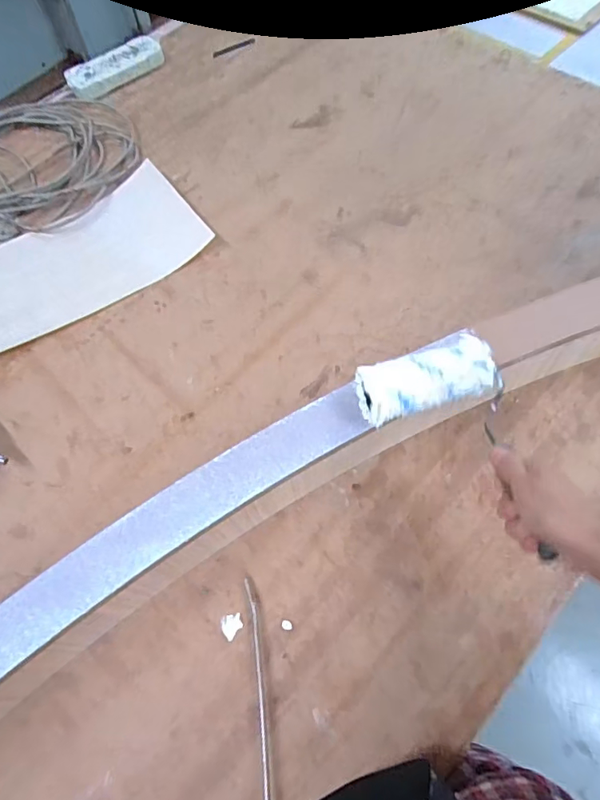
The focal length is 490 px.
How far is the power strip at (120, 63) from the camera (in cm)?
99.4
